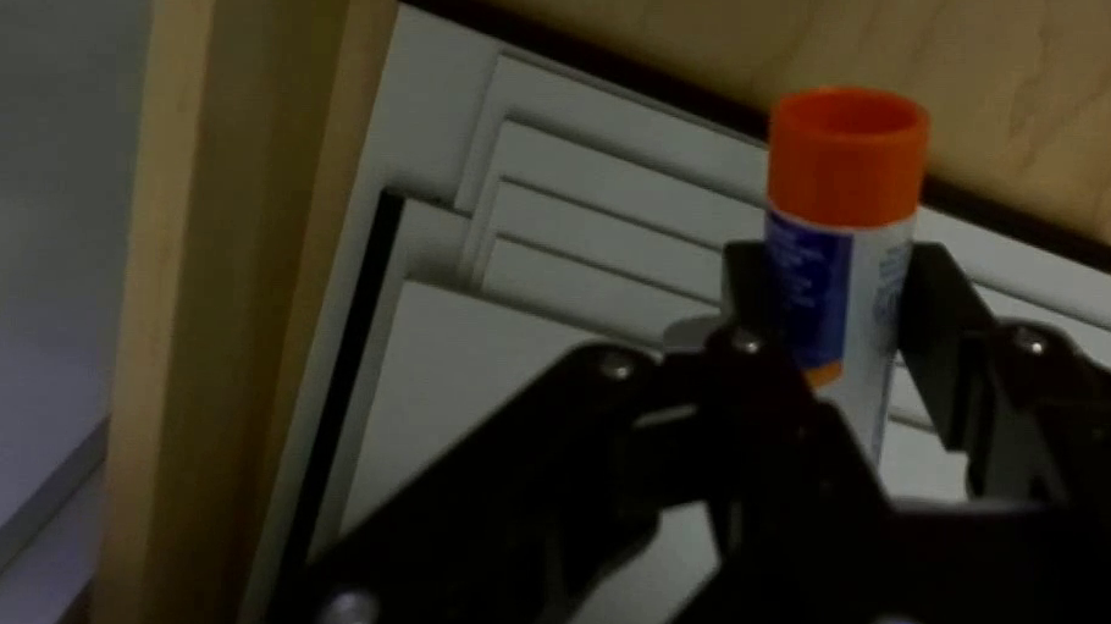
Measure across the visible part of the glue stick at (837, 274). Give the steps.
Actual size ≈ 2.4 cm
Edges: (770, 267), (904, 281)
Size in pixels = √((904 - 770)² + (281 - 267)²) = 135 px
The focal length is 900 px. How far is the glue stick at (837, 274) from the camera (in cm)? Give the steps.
Distance = focal length × actual size / size in pixels = 900 × 2.4 / 135 = 16.0 cm
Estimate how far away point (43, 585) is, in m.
0.251
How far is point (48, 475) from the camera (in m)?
0.276
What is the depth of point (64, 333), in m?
0.329
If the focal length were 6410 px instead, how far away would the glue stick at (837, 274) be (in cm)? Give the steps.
Distance = focal length × actual size / size in pixels = 6410 × 2.4 / 135 = 114.0 cm
